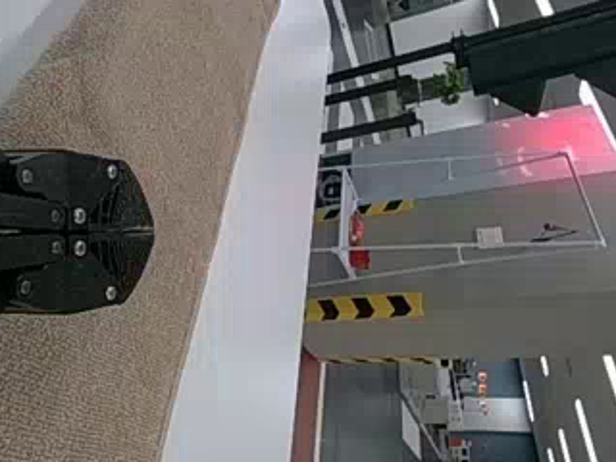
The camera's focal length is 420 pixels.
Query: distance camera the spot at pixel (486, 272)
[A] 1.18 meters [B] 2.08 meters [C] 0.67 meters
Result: B
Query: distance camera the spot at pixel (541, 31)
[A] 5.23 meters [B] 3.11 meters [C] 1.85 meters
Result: C
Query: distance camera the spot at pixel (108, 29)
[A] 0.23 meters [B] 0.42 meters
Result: A
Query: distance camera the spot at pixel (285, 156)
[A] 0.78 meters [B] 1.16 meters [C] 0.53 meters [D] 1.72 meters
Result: C
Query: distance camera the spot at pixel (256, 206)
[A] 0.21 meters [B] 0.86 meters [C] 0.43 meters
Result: C
